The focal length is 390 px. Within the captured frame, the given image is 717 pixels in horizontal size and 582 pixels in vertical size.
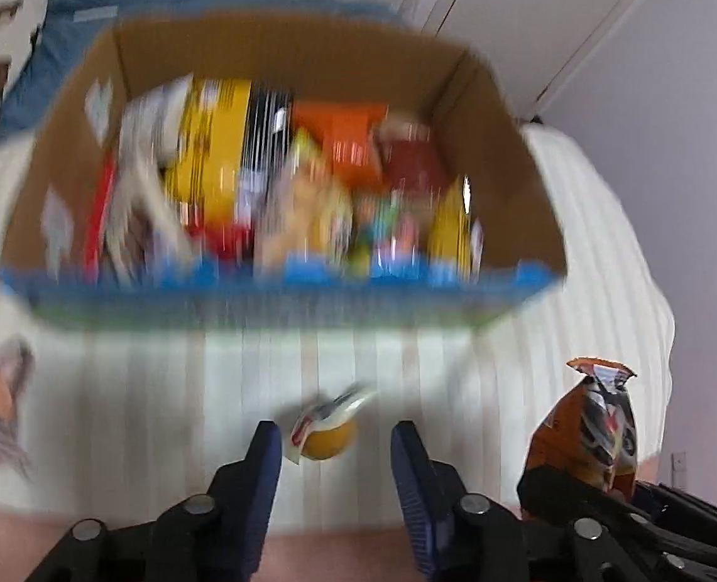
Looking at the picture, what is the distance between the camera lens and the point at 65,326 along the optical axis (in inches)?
8.42

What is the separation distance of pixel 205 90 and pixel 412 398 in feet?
1.037

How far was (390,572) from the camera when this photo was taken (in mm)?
233

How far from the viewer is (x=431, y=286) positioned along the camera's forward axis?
0.209 m

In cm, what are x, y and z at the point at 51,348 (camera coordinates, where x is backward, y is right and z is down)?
(-21.2, -22.3, 3.6)

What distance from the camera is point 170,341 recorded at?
0.248 meters

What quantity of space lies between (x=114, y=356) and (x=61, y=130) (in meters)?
0.163

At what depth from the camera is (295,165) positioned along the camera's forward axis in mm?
268

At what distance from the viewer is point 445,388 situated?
29.1cm

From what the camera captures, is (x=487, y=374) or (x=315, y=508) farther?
(x=487, y=374)

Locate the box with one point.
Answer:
(268, 296)

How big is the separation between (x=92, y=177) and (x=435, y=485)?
289 mm

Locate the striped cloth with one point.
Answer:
(551, 293)

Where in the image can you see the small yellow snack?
(325,437)

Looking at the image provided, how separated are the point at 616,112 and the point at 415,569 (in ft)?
6.769

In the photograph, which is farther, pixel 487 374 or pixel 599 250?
pixel 599 250

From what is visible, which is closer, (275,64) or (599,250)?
(275,64)

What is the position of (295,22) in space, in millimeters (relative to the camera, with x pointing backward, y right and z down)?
(-252, -46, -218)

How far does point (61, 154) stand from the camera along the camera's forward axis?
180 mm

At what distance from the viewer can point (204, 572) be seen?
5.6 centimetres
